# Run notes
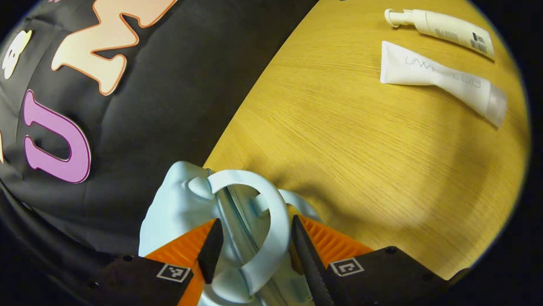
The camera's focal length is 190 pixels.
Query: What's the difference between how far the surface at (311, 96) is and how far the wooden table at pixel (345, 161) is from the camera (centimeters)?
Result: 8.2 centimetres
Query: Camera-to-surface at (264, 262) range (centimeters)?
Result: 10.4 centimetres
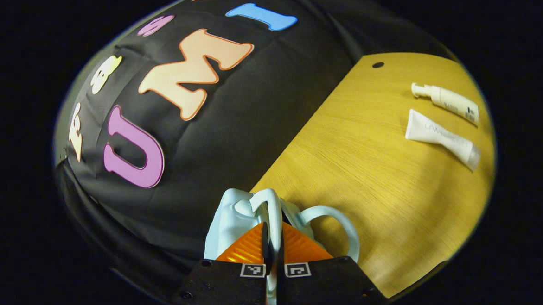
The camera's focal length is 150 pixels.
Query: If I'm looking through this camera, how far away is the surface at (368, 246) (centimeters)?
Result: 13.6 centimetres
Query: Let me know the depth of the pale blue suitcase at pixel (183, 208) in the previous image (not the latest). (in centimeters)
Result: 14.1 centimetres
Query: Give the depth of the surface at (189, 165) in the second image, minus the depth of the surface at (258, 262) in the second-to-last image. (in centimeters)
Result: 33.8 centimetres
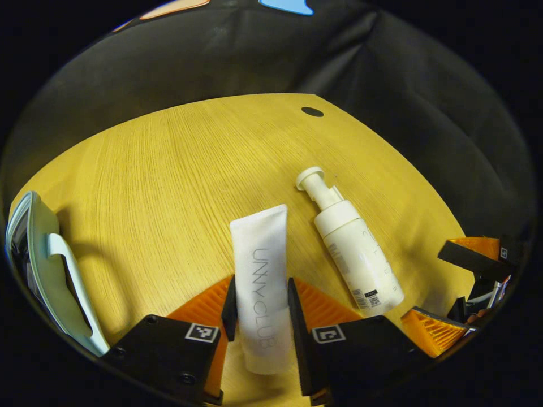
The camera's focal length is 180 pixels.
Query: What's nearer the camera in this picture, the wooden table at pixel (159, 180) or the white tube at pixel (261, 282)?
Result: the white tube
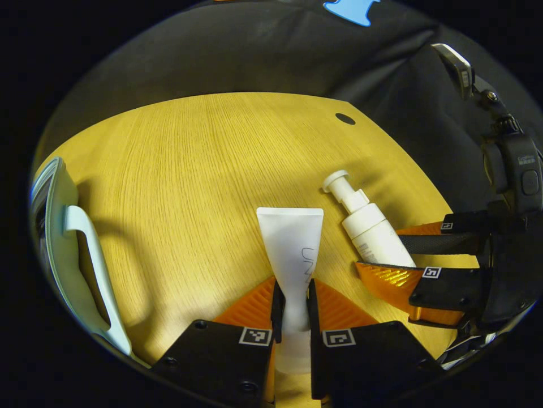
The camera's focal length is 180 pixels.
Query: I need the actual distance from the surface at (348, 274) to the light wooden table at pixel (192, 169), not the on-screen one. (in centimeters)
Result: 23.8 centimetres
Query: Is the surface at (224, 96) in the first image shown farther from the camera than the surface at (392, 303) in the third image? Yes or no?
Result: yes
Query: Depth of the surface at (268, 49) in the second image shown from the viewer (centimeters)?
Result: 38.8 centimetres
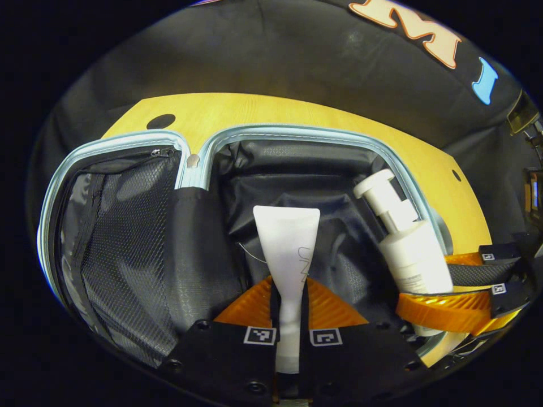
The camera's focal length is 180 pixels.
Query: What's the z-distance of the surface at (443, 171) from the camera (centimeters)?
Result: 37.0 centimetres
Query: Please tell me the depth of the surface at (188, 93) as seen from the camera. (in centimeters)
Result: 30.9 centimetres
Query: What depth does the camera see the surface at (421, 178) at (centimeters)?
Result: 31.7 centimetres
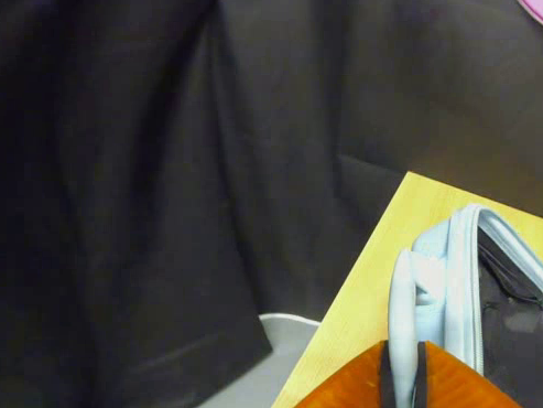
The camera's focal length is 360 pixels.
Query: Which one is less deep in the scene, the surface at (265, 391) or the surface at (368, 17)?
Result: the surface at (368, 17)
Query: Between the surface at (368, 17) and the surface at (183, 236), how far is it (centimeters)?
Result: 55.0 centimetres
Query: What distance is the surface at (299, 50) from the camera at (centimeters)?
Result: 49.4 centimetres
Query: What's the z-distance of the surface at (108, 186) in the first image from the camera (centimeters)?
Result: 39.8 centimetres
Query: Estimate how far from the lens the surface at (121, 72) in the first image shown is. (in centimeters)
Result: 29.0 centimetres
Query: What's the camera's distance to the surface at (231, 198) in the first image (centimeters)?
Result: 17.1 centimetres
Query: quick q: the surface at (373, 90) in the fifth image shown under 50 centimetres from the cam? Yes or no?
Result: yes
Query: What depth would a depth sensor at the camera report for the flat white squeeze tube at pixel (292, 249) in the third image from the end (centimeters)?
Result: 12.9 centimetres
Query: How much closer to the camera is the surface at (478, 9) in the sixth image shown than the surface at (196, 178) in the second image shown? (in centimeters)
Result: 14.5 centimetres
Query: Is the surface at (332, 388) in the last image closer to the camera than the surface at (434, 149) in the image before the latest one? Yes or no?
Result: yes
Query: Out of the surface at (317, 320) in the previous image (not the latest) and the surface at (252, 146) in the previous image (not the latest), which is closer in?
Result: the surface at (317, 320) in the previous image (not the latest)
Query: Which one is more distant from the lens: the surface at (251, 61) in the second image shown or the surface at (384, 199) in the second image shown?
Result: the surface at (251, 61) in the second image shown
